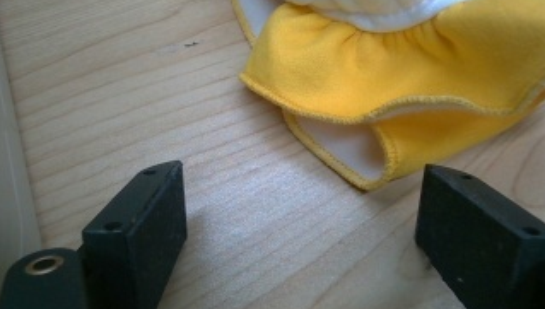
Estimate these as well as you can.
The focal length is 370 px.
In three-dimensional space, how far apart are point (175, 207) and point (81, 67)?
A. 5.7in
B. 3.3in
B.
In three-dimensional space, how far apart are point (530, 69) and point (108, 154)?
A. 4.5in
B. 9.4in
A.
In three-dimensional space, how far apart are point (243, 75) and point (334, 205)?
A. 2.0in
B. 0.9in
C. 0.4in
A.
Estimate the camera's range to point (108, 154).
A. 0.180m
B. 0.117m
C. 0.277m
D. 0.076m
B.
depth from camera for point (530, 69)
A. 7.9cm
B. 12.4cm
A.
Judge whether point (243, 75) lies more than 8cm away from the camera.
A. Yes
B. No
A.
